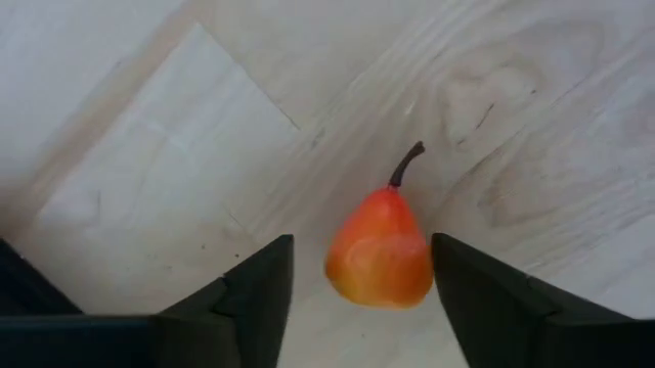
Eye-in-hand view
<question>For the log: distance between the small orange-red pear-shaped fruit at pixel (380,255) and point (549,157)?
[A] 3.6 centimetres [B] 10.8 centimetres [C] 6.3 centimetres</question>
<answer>C</answer>
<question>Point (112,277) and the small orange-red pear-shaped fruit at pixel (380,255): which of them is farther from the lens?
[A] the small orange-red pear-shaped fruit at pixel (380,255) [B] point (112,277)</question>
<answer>B</answer>
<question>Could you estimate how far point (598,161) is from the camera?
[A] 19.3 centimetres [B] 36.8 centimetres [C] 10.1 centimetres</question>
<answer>C</answer>
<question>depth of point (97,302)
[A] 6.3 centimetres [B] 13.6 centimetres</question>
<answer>B</answer>
